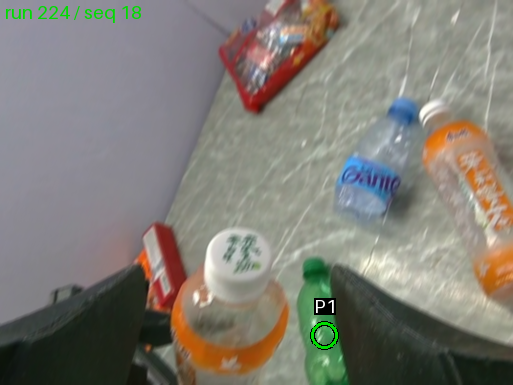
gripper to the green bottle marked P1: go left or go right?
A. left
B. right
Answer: B.
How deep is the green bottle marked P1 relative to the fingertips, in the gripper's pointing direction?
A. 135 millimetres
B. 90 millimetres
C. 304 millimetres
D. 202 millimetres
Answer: B.
